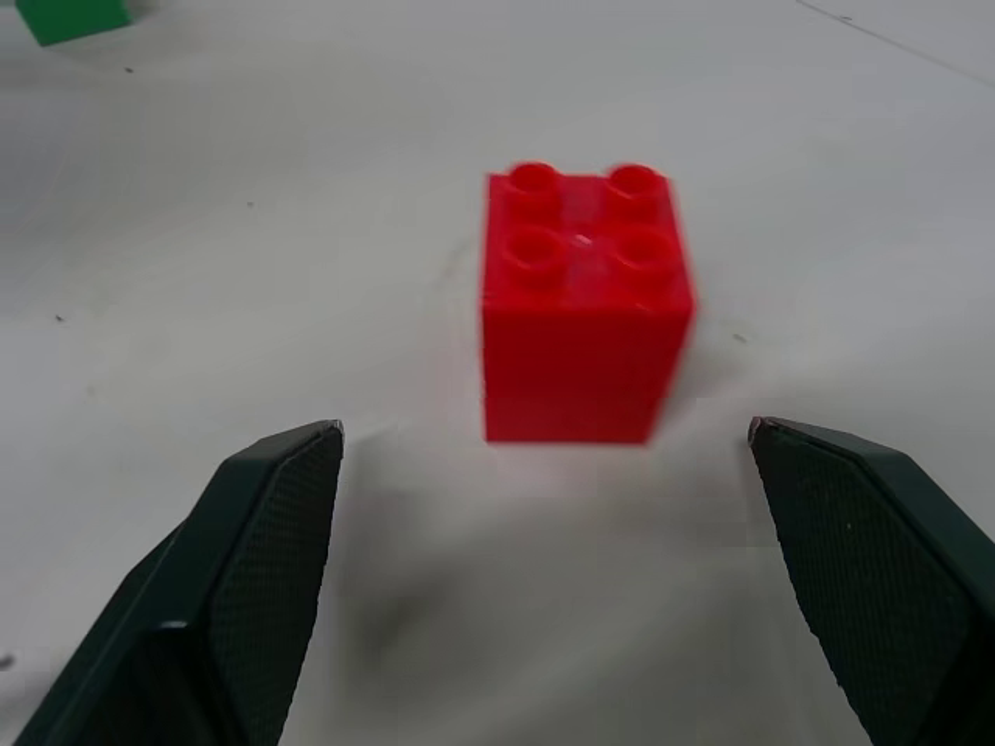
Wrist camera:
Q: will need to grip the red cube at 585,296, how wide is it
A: Around 2.8 centimeters.
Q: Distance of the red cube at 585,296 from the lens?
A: Around 8.2 centimeters.
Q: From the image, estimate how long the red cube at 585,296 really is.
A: Around 4.3 centimeters.
